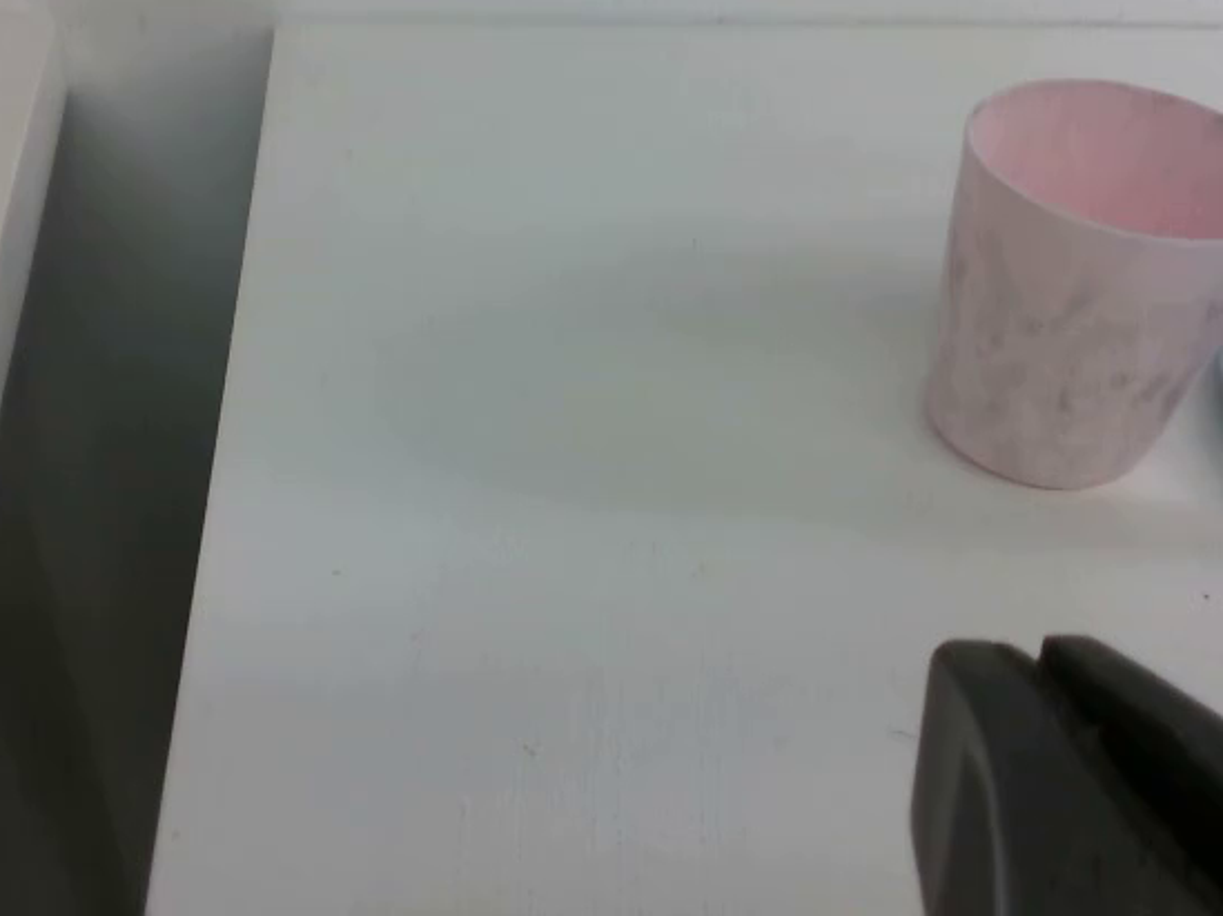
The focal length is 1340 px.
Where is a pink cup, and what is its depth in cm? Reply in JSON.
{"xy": [1079, 279], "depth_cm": 30.5}
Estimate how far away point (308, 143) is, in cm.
48.5
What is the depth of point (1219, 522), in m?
0.350
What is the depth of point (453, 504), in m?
0.344
